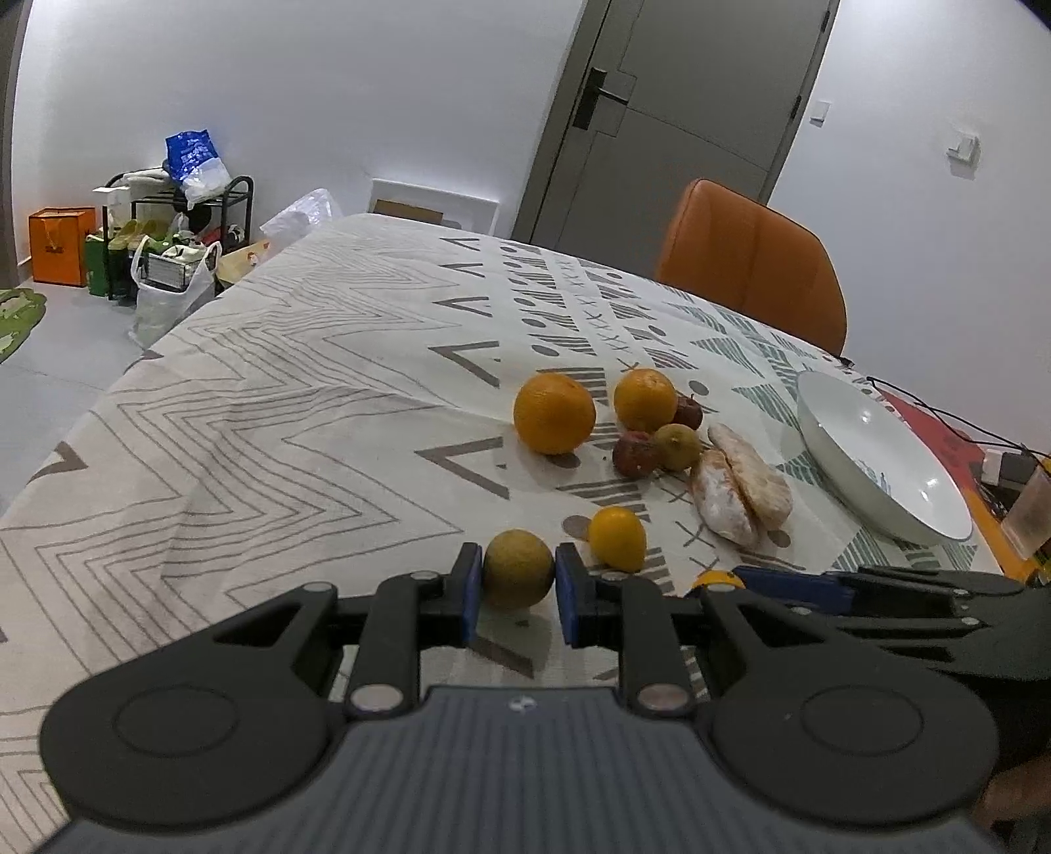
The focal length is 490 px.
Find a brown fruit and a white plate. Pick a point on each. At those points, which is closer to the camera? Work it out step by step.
Brown fruit: at (636, 458), depth ≈ 24.2 cm
White plate: at (877, 464), depth ≈ 35.9 cm
Depths: 24.2 < 35.9
Closer: brown fruit
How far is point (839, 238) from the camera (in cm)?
118.5
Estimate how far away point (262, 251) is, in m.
1.41
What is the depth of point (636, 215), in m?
1.60
